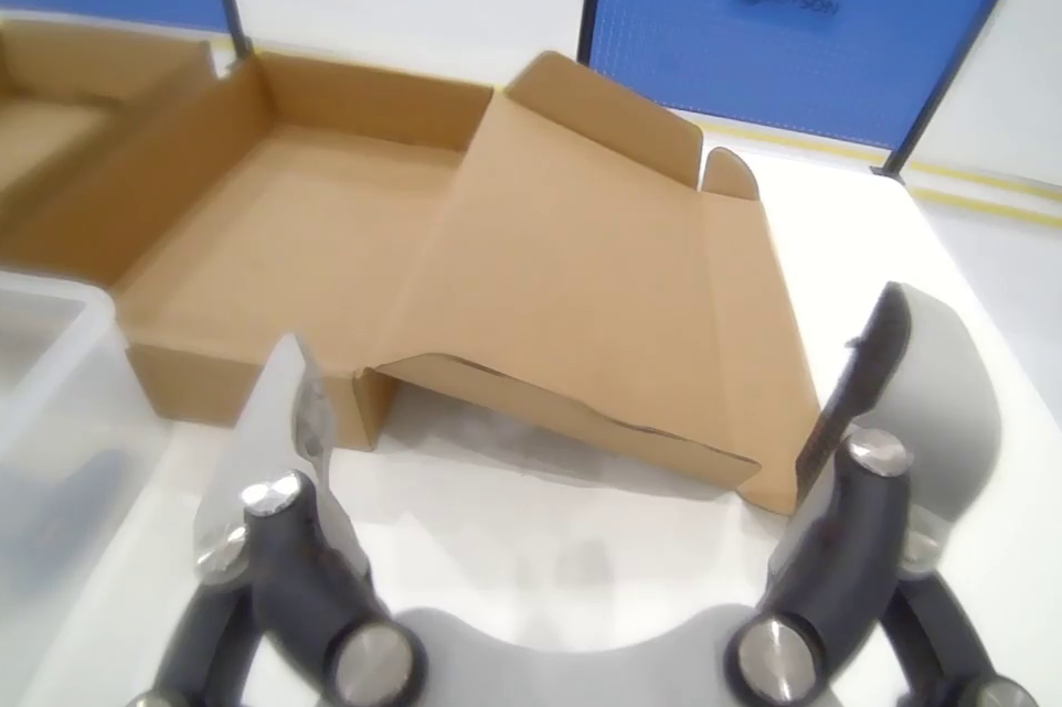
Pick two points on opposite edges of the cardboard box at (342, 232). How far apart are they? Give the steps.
Actual span ≈ 48.7 cm
Endpoints: (64, 190), (787, 301)
Span in pixels = √((787 - 64)² + (301 - 190)²) = 731 px
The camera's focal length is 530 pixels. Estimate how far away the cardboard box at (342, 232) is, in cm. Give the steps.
Distance from the camera = focal length × actual span / span in pixels = 530 × 48.7 / 731 = 35.3 cm
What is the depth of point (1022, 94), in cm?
230.0
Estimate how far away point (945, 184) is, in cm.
260.1
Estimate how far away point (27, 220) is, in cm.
27.9
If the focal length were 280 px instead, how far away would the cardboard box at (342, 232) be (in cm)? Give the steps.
Distance from the camera = focal length × actual span / span in pixels = 280 × 48.7 / 731 = 18.7 cm
